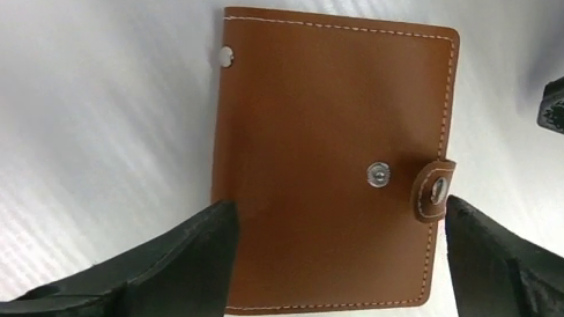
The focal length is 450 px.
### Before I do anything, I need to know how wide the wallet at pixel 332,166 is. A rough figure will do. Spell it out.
Three inches.

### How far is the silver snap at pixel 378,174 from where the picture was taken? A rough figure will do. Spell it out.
Six inches.

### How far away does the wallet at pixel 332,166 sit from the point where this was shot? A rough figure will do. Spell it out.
Six inches.

